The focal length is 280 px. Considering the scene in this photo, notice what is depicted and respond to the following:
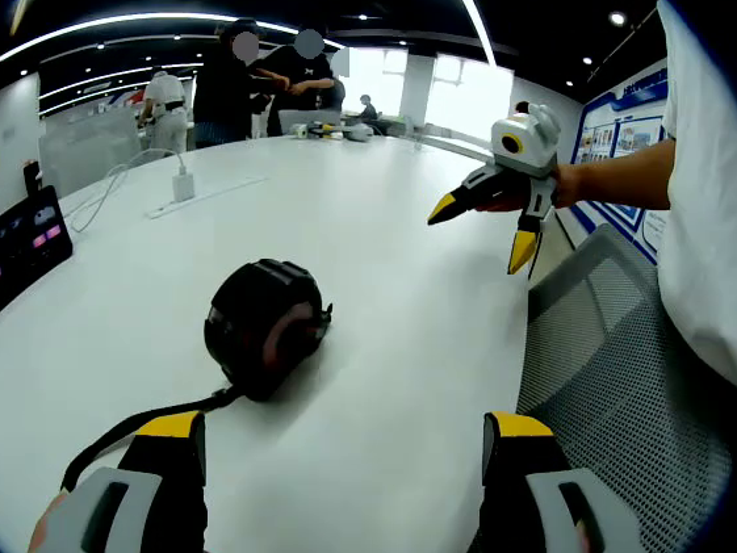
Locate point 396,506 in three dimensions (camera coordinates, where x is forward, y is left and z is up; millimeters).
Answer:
(127, -19, -140)

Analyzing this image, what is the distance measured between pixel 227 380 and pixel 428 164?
1.088 metres

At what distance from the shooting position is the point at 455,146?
2.586 metres

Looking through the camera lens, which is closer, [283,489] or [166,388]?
[283,489]

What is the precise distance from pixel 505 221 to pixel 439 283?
0.406 meters

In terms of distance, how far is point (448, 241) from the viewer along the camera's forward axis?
0.452 meters

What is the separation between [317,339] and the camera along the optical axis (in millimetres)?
212

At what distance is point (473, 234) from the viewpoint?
0.499 meters

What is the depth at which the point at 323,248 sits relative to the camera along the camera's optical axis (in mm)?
362

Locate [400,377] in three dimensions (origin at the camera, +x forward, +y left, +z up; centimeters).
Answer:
(21.3, -2.6, -8.1)

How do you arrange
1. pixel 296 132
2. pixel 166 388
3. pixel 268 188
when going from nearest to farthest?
pixel 166 388 → pixel 268 188 → pixel 296 132

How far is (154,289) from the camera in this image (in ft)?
0.790

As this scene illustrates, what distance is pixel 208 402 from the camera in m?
0.156

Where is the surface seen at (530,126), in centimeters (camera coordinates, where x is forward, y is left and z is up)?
(22.7, -17.3, 16.0)

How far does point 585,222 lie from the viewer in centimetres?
246.5

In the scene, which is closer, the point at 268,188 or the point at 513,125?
the point at 513,125

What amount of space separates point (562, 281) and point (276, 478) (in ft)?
1.296

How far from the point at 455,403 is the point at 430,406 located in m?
0.022

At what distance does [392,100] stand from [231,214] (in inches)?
216.36

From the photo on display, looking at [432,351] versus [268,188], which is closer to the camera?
[432,351]

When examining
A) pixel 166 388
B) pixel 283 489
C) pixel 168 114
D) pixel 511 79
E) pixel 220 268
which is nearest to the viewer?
pixel 283 489

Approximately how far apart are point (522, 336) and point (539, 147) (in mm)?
211

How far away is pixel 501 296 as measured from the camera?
1.108 ft
